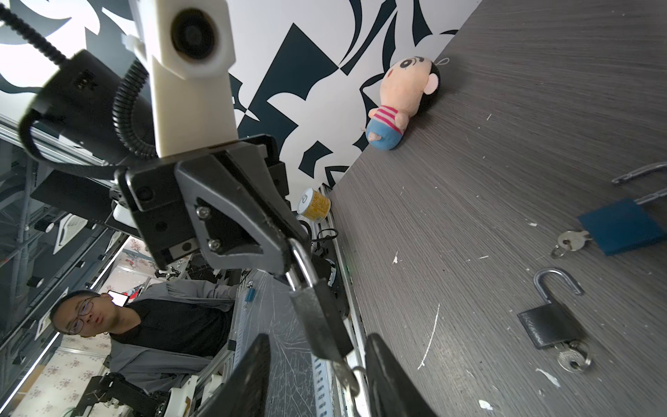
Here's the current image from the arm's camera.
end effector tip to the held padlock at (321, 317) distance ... 11 mm
